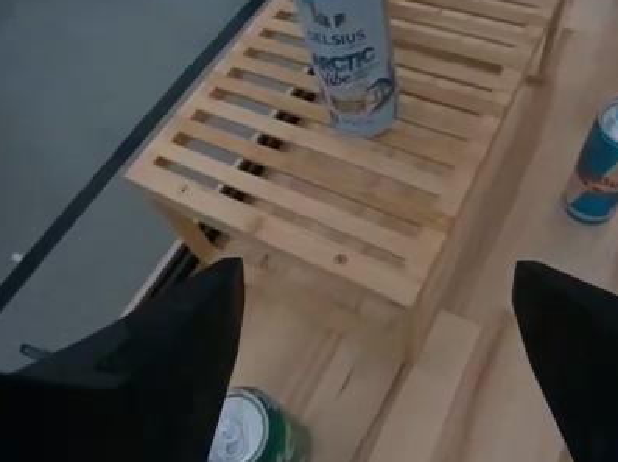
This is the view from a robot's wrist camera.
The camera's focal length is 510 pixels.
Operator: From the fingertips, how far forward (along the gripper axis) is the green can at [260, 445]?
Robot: 15.7 centimeters
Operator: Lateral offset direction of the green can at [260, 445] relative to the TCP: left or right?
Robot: left
